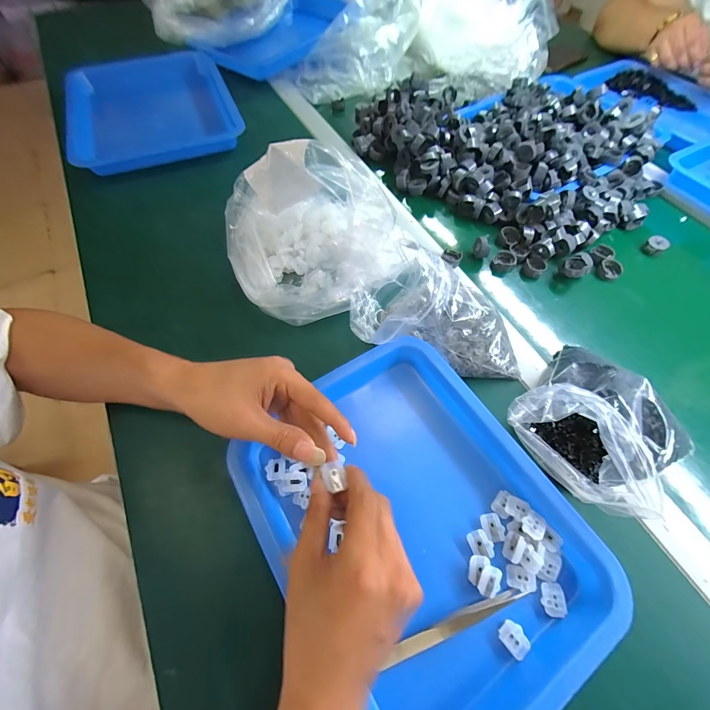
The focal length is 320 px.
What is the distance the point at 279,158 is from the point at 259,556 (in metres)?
0.389

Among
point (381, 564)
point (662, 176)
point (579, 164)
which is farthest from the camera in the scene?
point (662, 176)

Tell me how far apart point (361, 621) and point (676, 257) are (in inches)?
27.47

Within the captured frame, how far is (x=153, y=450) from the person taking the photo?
307mm

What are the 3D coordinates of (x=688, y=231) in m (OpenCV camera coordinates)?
(0.520, -0.192, 0.498)

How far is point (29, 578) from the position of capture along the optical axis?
226mm

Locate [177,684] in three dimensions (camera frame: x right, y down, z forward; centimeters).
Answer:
(-12.8, 23.7, 23.0)

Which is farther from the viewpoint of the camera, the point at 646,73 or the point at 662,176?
the point at 646,73

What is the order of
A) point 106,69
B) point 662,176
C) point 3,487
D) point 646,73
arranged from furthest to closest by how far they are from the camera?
point 646,73 > point 106,69 > point 662,176 > point 3,487

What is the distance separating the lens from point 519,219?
1.504 ft

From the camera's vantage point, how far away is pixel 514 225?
0.469 metres

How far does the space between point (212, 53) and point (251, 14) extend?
122mm

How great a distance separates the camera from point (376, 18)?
634mm

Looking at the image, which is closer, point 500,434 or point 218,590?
point 218,590

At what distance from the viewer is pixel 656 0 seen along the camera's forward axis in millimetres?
720

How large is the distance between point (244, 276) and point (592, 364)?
15.03 inches

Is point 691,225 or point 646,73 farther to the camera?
point 646,73

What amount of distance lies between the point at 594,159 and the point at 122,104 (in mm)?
874

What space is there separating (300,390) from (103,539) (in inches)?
9.10

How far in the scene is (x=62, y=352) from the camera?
25.7cm

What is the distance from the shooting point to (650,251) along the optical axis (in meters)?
0.455

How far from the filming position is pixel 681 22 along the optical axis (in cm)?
60.0

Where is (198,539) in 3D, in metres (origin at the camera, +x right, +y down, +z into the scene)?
(-0.130, 0.154, 0.266)
